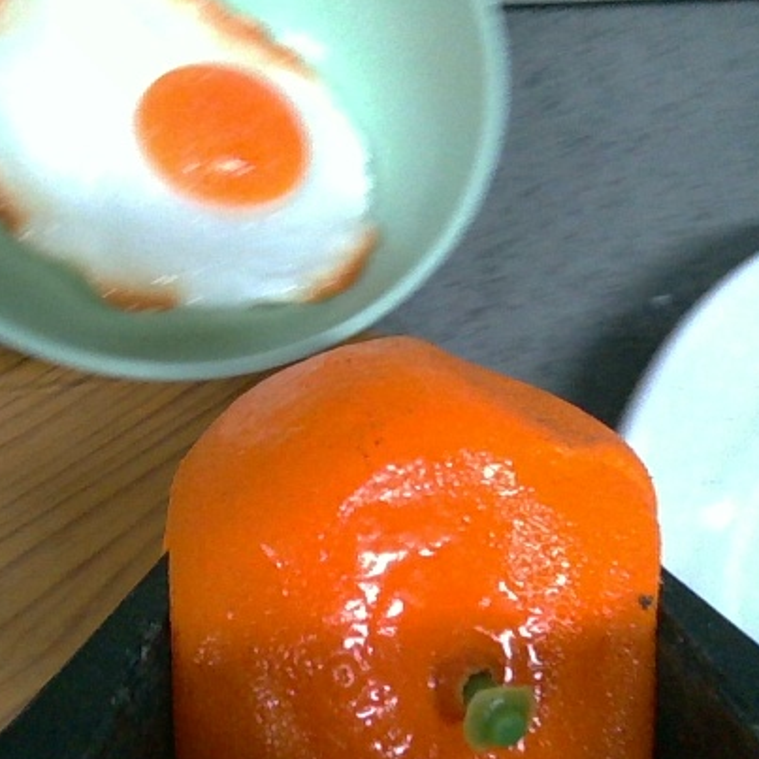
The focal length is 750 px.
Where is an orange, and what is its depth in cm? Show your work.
Pixel: (403, 530)
Opposite edges: (172, 603), (654, 603)
Apparent span = 654 − 172 = 482 px
Real span ≈ 5.1 cm
Distance from the camera = focal length × real span ÷ apparent span = 750 × 5.1 ÷ 482 = 7.9 cm
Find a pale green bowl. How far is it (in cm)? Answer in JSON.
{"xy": [413, 61], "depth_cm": 17.5}
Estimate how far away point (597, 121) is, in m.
0.226
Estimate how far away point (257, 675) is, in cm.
7.4
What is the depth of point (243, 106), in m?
0.178
